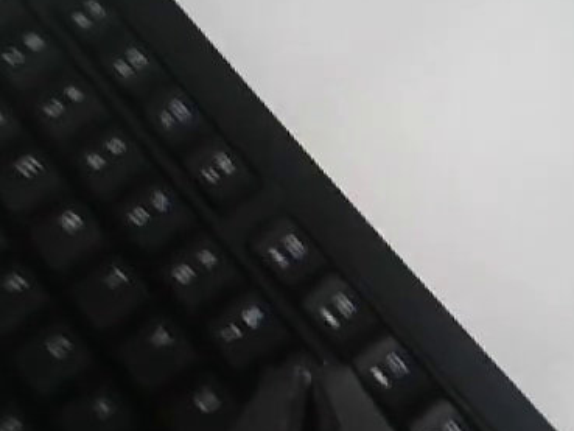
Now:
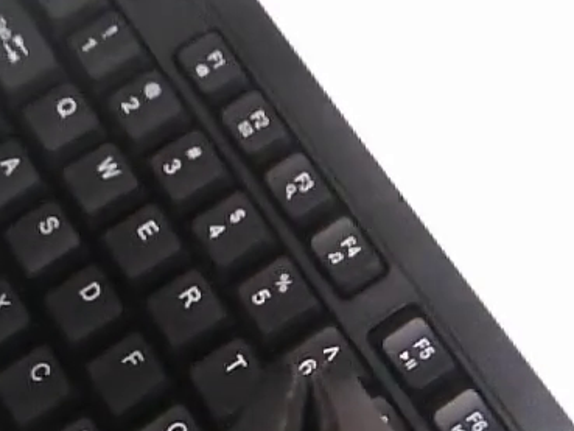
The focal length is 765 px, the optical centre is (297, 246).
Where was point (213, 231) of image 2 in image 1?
[93, 162]
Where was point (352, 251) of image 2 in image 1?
[227, 169]
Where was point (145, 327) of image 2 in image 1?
[30, 257]
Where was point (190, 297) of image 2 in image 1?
[73, 226]
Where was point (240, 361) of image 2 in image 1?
[122, 280]
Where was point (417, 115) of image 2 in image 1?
[296, 57]
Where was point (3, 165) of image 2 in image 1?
out of view
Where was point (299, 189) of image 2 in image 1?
[174, 117]
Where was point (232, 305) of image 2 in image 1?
[114, 230]
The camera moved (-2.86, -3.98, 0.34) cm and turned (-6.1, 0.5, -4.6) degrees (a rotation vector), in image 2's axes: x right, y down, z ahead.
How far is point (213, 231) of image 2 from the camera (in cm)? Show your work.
In image 1: (93, 162)
Lens distortion: small
Without the rotation = (93, 162) rotated by (6.1, -0.5, 4.6) degrees = (93, 61)
Parallax in y = 61 - 231 = -170 px
Pixels from centre = 61 - 246 = -185 px
Depth = (focal length * move down - pixels from centre * move ahead) / parallax = (765 * (-3.98) - (-185) * 0.34) / (-170) = (-3044.7 - (-62.9)) / (-170) = -2981.8 / (-170) = 17.5 cm
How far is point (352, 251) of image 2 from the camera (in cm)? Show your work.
In image 1: (227, 169)
Lens distortion: small
Without the rotation = (227, 169) rotated by (6.1, -0.5, 4.6) degrees = (229, 80)
Parallax in y = 80 - 251 = -171 px
Pixels from centre = 80 - 246 = -166 px
Depth = (focal length * move down - pixels from centre * move ahead) / parallax = (765 * (-3.98) - (-166) * 0.34) / (-171) = (-3044.7 - (-56.44)) / (-171) = -2988.26 / (-171) = 17.5 cm
